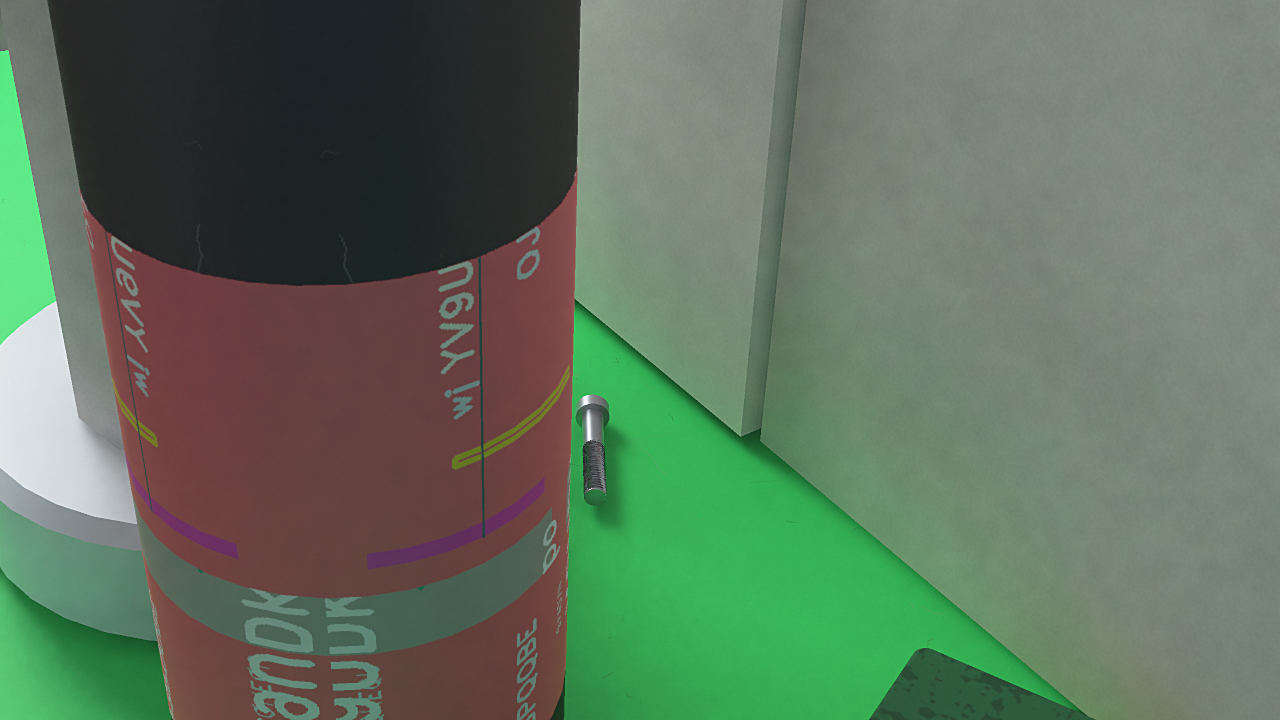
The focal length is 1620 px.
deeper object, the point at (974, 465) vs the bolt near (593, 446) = the bolt near (593, 446)
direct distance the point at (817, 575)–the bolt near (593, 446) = 7.0 centimetres
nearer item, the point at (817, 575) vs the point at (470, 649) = the point at (470, 649)
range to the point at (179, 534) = 25.7 centimetres
